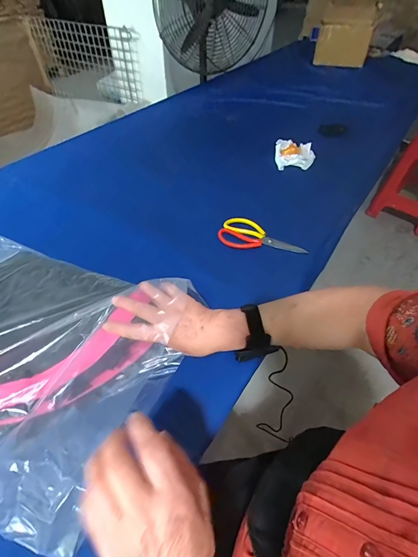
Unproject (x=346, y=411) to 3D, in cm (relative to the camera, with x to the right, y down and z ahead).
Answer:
(57.9, 56.1, 127.9)

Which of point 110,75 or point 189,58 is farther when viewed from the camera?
point 110,75

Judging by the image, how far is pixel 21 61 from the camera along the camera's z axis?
1996 millimetres

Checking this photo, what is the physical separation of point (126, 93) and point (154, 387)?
73.25 inches

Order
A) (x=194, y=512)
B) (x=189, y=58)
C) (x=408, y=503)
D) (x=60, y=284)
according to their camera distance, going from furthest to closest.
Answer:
1. (x=189, y=58)
2. (x=60, y=284)
3. (x=194, y=512)
4. (x=408, y=503)

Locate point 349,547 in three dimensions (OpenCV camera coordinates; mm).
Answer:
(102, 196, 220)

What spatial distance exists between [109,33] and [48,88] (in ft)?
2.65

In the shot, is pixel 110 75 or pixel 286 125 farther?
pixel 110 75

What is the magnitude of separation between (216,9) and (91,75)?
1.13 m

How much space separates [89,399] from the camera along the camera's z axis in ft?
1.56

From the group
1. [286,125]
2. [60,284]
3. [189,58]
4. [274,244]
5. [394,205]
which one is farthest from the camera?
[394,205]

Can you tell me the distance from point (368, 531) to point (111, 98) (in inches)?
96.66

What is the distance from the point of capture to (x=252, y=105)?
1.24 metres

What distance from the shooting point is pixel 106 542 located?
0.23m

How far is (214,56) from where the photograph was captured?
1.44 m

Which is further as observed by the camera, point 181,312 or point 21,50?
point 21,50

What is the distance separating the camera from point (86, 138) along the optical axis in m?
1.17

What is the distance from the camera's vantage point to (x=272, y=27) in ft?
6.95

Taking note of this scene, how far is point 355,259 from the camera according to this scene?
6.953ft

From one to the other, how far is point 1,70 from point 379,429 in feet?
8.86

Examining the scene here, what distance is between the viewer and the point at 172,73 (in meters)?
1.67

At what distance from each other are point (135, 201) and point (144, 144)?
249 millimetres

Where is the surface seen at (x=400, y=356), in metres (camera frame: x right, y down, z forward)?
(0.216, 0.088, 0.343)
